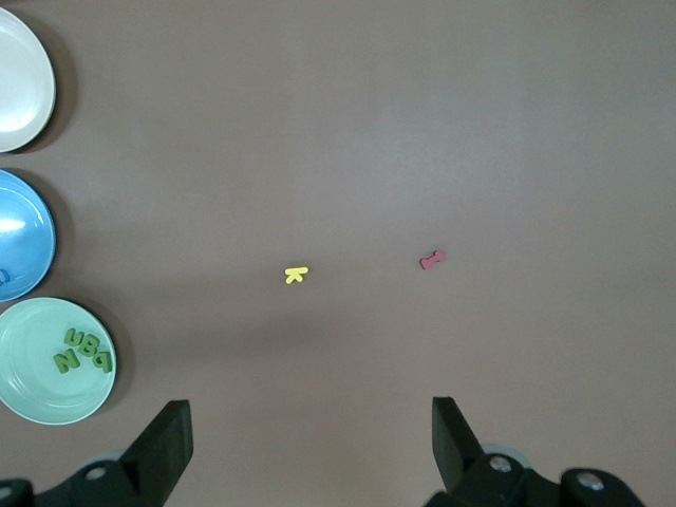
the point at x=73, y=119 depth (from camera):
588 millimeters
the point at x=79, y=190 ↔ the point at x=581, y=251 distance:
742 millimeters
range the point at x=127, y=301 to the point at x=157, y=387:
141 millimeters
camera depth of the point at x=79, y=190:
600 millimeters
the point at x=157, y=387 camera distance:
632 millimeters
